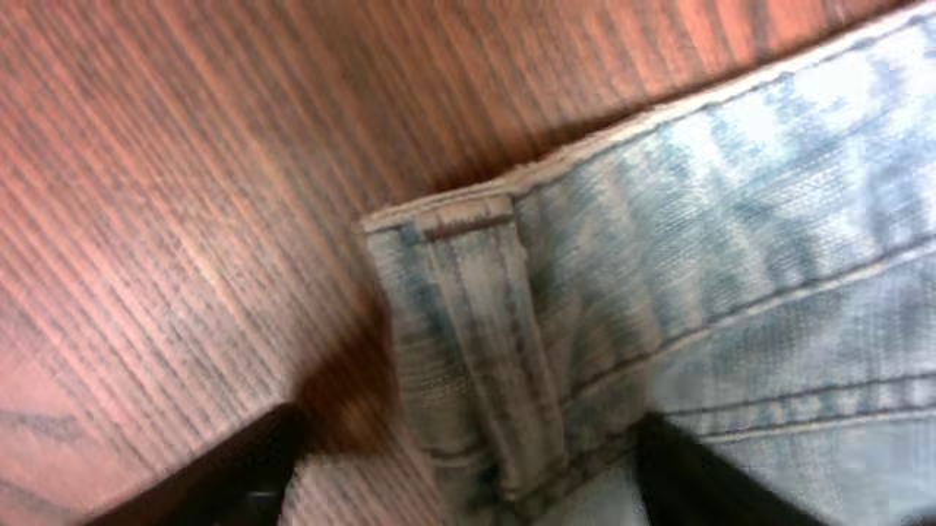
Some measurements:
<question>The denim at (683, 272) within 0.12 m of the fingers' ends? Write 1 for yes and 0 for no.</question>
<answer>1</answer>
